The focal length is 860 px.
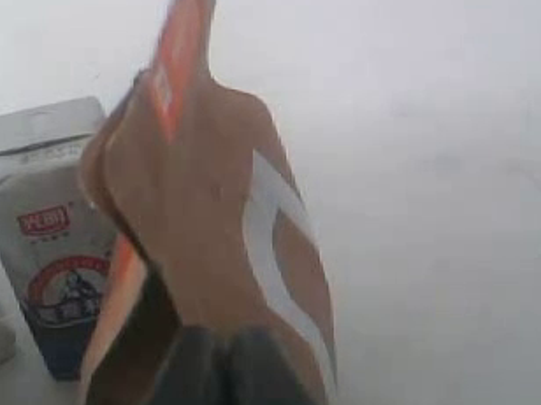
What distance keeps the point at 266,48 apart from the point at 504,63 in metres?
0.146

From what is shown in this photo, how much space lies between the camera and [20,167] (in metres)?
0.288

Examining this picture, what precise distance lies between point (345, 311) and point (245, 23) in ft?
0.925

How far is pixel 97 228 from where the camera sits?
0.997 feet

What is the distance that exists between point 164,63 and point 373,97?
1.042 ft

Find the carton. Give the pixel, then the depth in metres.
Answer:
(44, 237), 0.300 metres

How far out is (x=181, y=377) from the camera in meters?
0.101

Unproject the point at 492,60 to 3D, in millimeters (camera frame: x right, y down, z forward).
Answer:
(125, -81, 499)

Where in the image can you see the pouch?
(195, 184)

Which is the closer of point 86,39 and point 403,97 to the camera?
point 403,97

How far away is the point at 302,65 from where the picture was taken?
1.722ft

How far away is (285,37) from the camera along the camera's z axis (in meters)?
0.557

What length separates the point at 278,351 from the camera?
0.109 metres

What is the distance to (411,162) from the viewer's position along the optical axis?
433 millimetres

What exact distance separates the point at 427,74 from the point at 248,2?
169mm

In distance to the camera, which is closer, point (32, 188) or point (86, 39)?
point (32, 188)

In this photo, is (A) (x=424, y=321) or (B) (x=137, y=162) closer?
(B) (x=137, y=162)

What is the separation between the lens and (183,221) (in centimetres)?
17.5

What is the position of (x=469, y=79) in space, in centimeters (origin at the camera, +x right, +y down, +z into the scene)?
(11.0, -6.8, 48.7)
